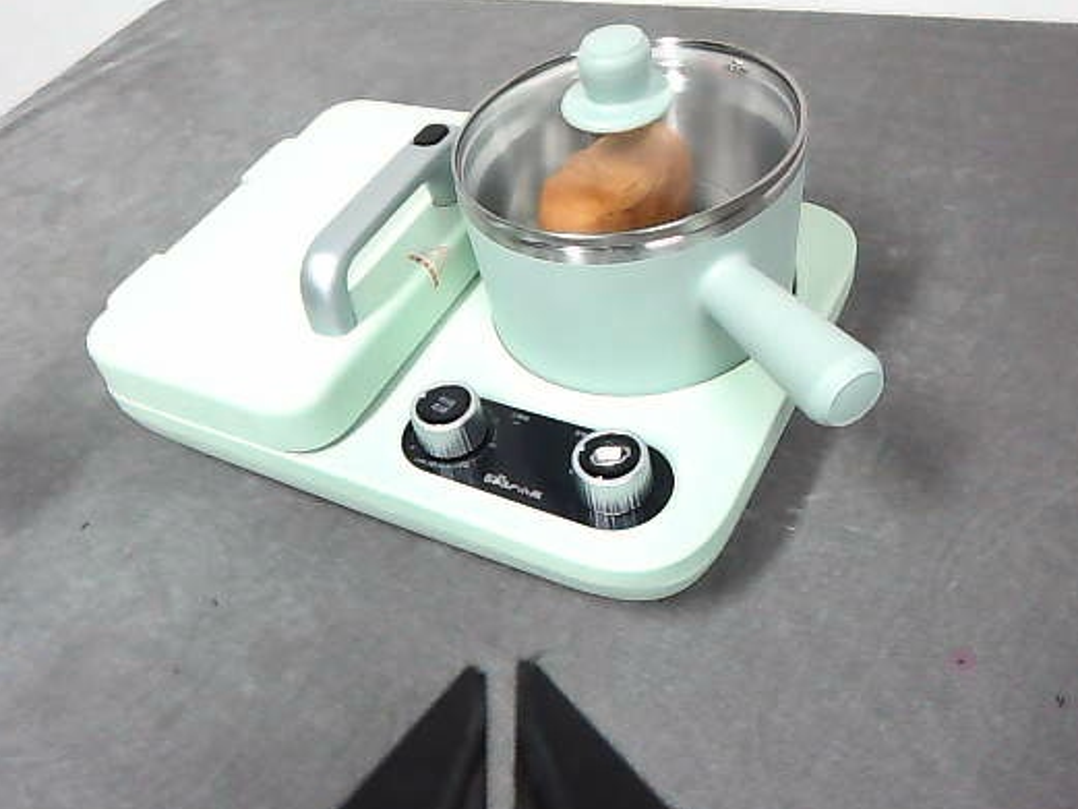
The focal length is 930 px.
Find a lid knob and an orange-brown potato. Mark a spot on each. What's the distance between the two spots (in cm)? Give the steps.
Lid knob: at (619, 94), depth ≈ 39.4 cm
Orange-brown potato: at (630, 181), depth ≈ 41.0 cm
Offset across the image ≈ 3.2 cm
Depth offset = 41.0 − 39.4 = 1.6 cm
Straight-line distance = √(offset across the image² + depth offset²) = √(3.2² + 1.6²) = 3.6 cm
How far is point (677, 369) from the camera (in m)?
0.426
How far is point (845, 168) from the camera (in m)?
0.610
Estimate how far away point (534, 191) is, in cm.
43.9
